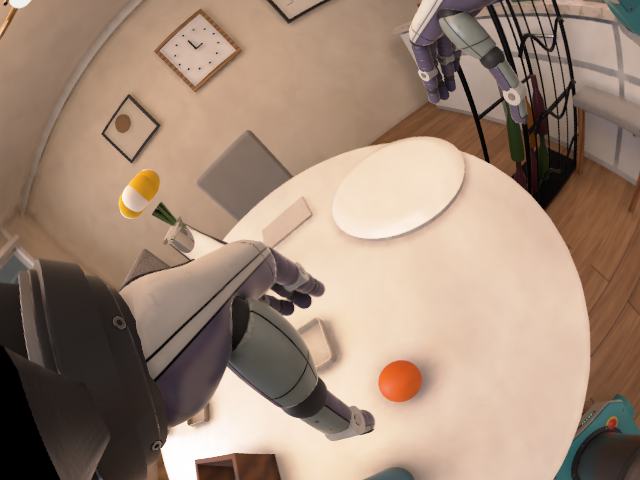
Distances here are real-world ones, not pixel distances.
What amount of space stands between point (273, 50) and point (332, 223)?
1925 millimetres

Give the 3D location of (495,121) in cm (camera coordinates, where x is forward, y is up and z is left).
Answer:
(140.6, 93.9, -139.1)

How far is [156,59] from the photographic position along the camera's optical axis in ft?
4.33

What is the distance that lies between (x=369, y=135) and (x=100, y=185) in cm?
283.7

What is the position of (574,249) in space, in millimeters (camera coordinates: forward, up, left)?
(665, -43, -1160)

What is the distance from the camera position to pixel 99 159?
1.57m

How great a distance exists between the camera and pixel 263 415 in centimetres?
35.9

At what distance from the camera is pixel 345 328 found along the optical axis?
15.26 inches

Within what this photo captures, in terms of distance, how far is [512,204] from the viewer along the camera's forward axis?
315 mm

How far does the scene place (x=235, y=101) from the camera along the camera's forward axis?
69.80 inches

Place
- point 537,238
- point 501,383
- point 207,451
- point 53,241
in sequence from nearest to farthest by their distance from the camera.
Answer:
point 501,383, point 537,238, point 207,451, point 53,241

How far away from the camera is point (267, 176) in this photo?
4.798 feet

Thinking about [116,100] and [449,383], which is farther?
[116,100]

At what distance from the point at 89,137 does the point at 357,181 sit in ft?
8.49

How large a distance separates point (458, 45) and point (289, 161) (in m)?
2.22

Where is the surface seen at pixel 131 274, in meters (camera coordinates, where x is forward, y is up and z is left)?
(1.285, -0.234, 1.277)

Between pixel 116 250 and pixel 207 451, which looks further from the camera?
pixel 116 250

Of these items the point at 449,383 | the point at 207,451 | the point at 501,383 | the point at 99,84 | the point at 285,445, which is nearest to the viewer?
the point at 501,383

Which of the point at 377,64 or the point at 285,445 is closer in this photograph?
the point at 285,445

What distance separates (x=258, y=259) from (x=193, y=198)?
2392 mm

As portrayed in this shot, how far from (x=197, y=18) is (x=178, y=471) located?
266.6 cm

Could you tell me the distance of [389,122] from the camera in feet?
7.37

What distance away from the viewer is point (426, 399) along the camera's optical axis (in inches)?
9.50
